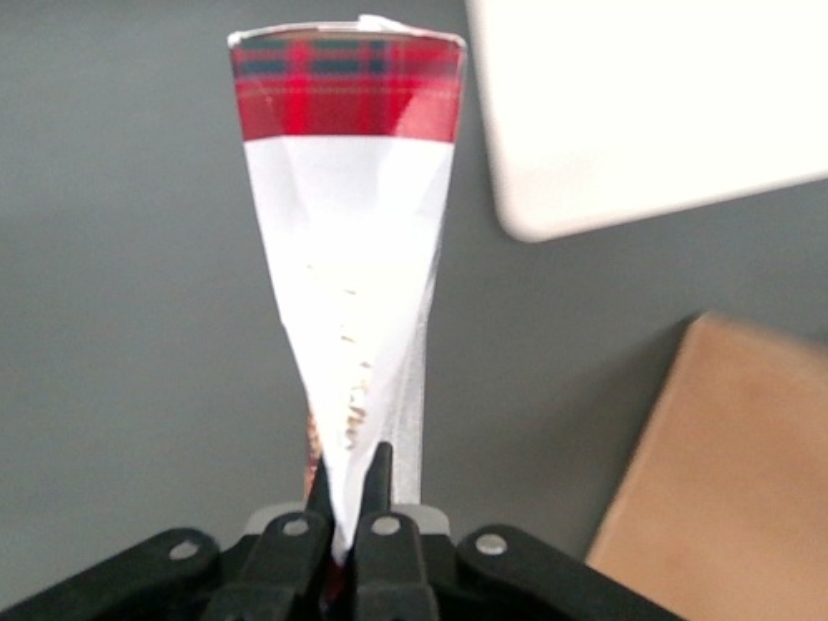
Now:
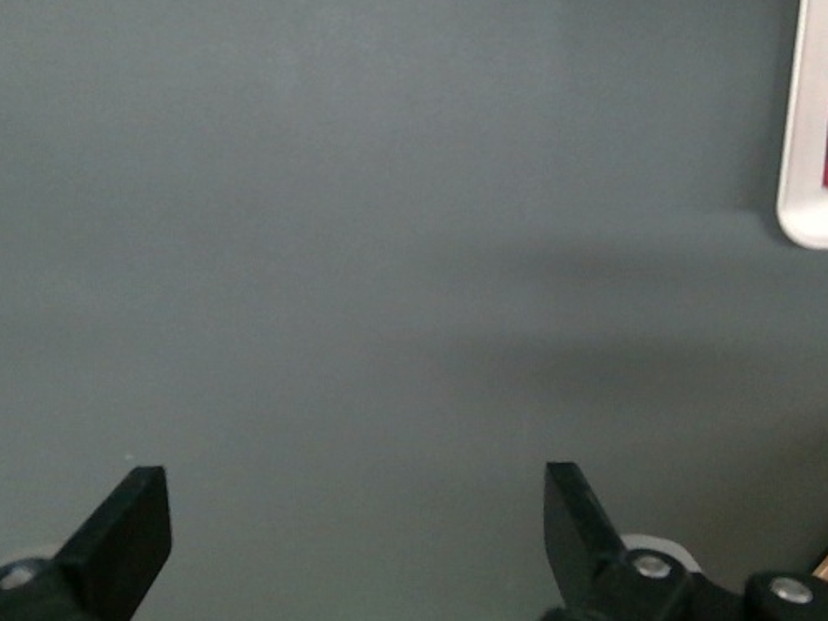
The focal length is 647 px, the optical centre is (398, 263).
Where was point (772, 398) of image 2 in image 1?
[539, 374]
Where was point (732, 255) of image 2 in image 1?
[473, 260]
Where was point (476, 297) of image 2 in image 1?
[250, 352]
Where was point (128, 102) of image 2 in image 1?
out of view
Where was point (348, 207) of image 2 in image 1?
[96, 297]
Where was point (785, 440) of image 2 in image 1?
[558, 406]
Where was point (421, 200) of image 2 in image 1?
[170, 274]
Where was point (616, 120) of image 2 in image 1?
hidden
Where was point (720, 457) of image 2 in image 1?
[509, 435]
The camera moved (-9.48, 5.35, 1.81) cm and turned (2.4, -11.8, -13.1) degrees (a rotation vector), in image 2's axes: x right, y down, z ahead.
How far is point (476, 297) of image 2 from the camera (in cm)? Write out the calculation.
Same point in image 1: (250, 352)
Lens distortion: small
With the camera's turn undone = (250, 352) rotated by (-2.4, 11.8, 13.1) degrees = (365, 357)
Disparity in x = 365 - 476 = -111 px
Pixels from centre = 365 - 398 = -33 px
Depth = (focal length * move right - pixels from centre * move ahead) / disparity = (647 * (-9.48) - (-33) * 1.81) / (-111) = (-6133.56 - (-59.73)) / (-111) = -6073.83 / (-111) = 54.7 cm
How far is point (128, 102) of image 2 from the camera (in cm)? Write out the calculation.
Same point in image 1: out of view, so can't triangulate
Estimated depth ~ 54.5 cm
